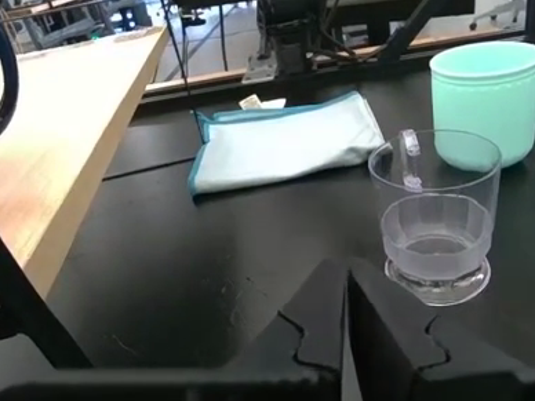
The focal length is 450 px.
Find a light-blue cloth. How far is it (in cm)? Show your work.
Position in the image: (268, 145)
Endpoints: (197, 154), (378, 128)
Size in the image = sqrt((378 - 197)**2 + (154 - 128)**2) = 183 px
True size ~ 19.4 cm
Depth = focal length * true size / size in the image = 450 * 19.4 / 183 = 47.7 cm
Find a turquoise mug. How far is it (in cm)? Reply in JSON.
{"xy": [491, 110], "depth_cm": 34.6}
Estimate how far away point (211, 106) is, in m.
0.652
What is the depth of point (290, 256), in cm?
33.2
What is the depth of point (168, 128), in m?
0.604
